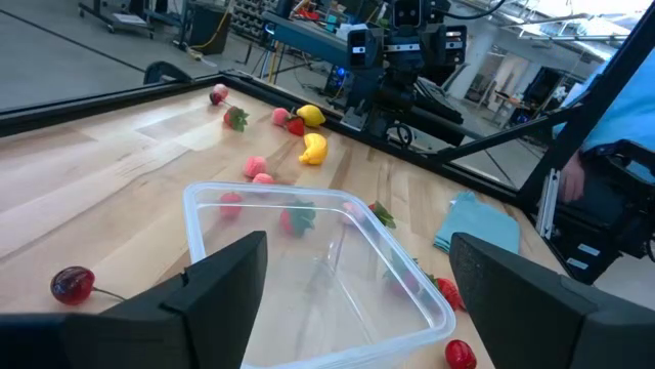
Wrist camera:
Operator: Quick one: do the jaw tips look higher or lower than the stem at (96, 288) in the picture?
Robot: higher
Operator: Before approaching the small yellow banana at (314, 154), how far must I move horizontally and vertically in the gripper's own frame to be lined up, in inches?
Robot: left: 1.5; down: 3.1
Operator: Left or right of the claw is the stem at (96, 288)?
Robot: left
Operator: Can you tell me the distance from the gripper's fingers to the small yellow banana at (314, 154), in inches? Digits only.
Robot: 17.6
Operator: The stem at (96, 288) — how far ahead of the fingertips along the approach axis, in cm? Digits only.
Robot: 10.7
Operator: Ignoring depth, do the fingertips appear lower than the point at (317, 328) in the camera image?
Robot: no
